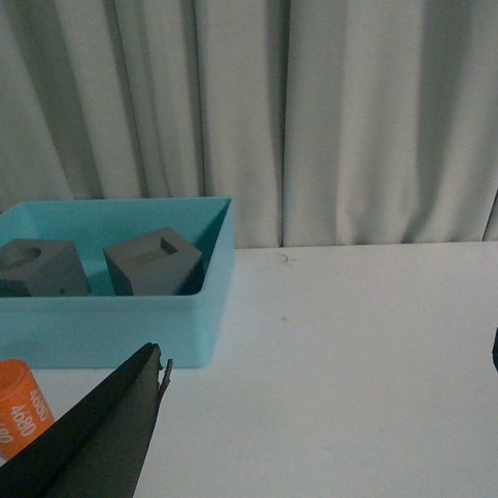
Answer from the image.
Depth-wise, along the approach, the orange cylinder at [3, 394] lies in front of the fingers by 148 mm.
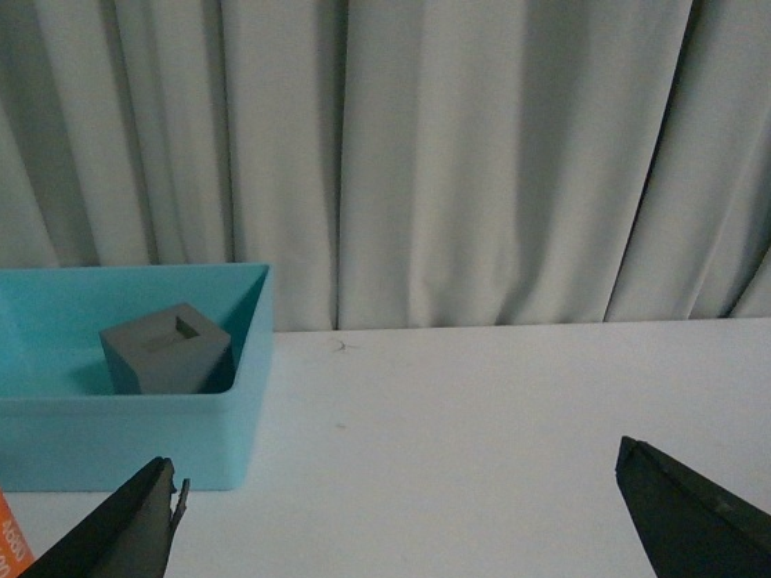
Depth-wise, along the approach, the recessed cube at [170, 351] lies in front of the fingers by 333 mm.
